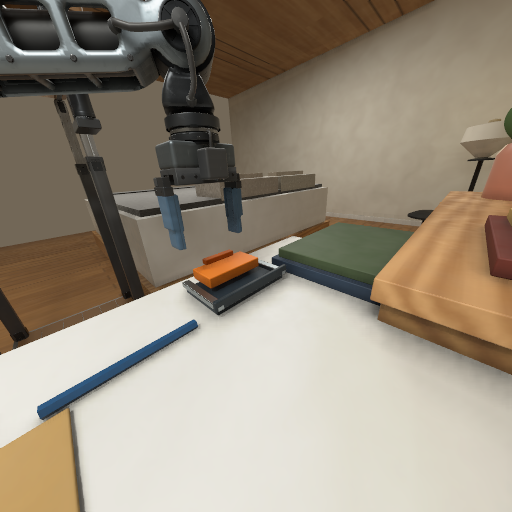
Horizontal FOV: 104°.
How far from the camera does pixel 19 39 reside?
7.14 inches

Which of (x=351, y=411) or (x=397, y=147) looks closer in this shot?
(x=351, y=411)

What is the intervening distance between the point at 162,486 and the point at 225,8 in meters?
3.774

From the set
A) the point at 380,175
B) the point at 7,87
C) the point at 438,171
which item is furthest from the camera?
the point at 380,175

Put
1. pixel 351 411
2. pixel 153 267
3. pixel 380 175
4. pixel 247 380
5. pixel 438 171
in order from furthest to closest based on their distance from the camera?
1. pixel 380 175
2. pixel 438 171
3. pixel 153 267
4. pixel 247 380
5. pixel 351 411

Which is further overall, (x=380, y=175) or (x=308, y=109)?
(x=308, y=109)

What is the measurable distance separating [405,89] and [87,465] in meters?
4.238

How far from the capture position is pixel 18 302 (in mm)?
1664

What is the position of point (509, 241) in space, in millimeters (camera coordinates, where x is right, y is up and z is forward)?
(314, 18, 245)

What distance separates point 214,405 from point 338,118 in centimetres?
441.2

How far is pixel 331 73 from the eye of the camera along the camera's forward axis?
3339 millimetres

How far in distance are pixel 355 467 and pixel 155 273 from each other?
4.138 feet

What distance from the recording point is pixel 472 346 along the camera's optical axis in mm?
189

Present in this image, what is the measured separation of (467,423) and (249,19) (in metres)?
3.925

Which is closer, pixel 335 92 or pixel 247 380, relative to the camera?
pixel 247 380

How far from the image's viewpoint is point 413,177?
9.846 ft

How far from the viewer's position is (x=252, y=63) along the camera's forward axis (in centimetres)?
352.3

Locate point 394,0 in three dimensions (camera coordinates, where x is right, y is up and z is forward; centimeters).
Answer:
(163.9, 302.4, 234.8)

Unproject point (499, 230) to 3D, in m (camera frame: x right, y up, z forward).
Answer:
(0.351, 0.037, 0.286)

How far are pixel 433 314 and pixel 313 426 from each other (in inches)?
6.13

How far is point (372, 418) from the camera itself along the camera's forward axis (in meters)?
0.150

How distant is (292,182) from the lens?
6.585 feet

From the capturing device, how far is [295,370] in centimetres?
19.0
